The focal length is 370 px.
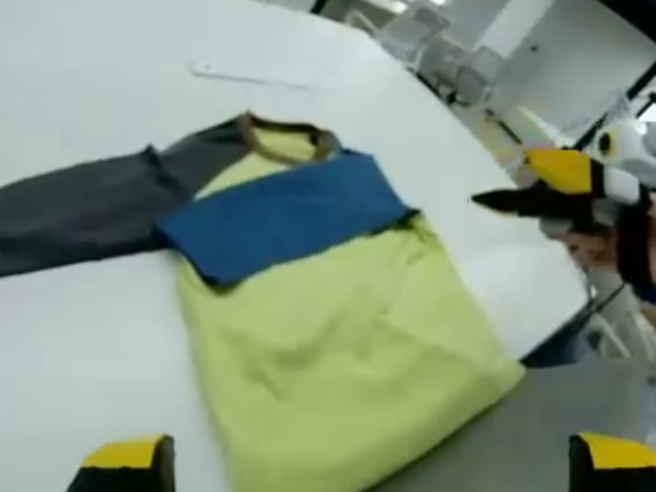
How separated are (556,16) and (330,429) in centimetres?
551.3

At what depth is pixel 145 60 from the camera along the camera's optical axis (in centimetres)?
50.0

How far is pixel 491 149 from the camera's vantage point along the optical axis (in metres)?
3.589

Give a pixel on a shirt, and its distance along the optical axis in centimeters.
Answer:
(321, 346), 29.9 centimeters

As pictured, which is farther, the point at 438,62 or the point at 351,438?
the point at 438,62

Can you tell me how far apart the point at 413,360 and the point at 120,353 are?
0.840ft

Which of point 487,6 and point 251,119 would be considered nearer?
point 251,119

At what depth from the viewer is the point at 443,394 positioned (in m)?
0.323

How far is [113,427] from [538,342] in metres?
0.516

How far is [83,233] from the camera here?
0.271m

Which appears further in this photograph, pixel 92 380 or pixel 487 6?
pixel 487 6

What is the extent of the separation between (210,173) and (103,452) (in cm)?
34.3

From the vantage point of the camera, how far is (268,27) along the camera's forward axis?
2.730ft

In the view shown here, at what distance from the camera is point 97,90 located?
1.332 ft

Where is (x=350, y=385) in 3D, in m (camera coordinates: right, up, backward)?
(0.017, -0.114, -0.292)

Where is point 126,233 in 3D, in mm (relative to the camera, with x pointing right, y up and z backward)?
(-176, 14, -291)

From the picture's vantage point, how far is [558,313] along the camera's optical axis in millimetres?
540

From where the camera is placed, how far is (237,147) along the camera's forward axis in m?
0.429
